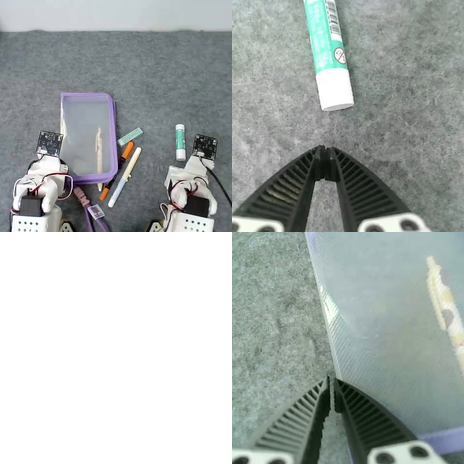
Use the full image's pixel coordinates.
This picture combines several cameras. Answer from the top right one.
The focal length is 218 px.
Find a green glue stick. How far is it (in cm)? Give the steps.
Pixel: (328, 54)
Edges: (313, 56), (344, 50)
Size in the image = √((344 - 313)² + (56 - 50)²) = 32 px
Physical size ≈ 1.9 cm
Depth = focal length × physical size / size in the image = 218 × 1.9 / 32 = 12.9 cm
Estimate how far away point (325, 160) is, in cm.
12.3
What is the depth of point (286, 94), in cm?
14.4
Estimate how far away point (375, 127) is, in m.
0.138
